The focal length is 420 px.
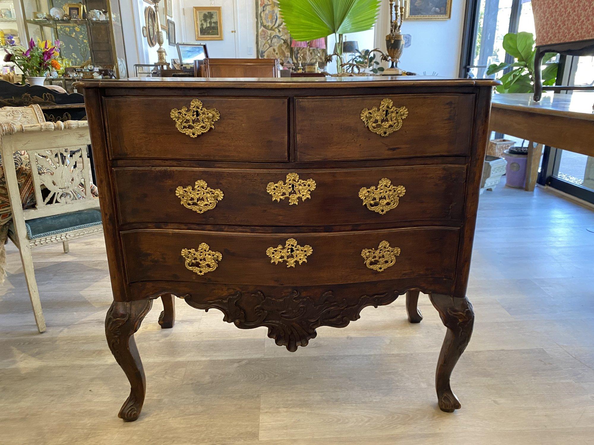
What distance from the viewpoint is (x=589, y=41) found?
5.05ft

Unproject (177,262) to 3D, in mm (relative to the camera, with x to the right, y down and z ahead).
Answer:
(-326, 108, 1157)

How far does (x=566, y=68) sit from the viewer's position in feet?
11.4

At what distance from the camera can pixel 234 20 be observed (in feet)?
30.0

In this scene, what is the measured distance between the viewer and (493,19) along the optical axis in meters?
4.61

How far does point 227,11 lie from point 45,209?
8675 mm

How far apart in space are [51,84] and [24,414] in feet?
14.2

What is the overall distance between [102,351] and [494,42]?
4867mm

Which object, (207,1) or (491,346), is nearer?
(491,346)

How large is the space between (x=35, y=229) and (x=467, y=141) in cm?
163

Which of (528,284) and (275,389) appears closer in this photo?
(275,389)

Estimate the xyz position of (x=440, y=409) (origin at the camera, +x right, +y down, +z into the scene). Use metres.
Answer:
(0.46, 0.60, 1.36)

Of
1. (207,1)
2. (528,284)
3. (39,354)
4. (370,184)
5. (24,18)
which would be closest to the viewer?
(370,184)

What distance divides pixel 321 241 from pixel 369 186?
190 millimetres

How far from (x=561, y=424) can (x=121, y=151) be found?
1.49 meters

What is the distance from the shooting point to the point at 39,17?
473cm

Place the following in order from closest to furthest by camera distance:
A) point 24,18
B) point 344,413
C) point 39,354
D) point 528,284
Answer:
point 344,413, point 39,354, point 528,284, point 24,18

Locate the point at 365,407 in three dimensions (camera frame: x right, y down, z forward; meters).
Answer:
(0.22, 0.60, 1.38)

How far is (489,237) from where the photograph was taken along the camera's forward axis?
2775 millimetres

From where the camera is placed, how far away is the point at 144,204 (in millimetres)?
1092

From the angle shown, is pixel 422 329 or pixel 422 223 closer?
pixel 422 223

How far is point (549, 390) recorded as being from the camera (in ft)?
4.68

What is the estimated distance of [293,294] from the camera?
1.18 meters
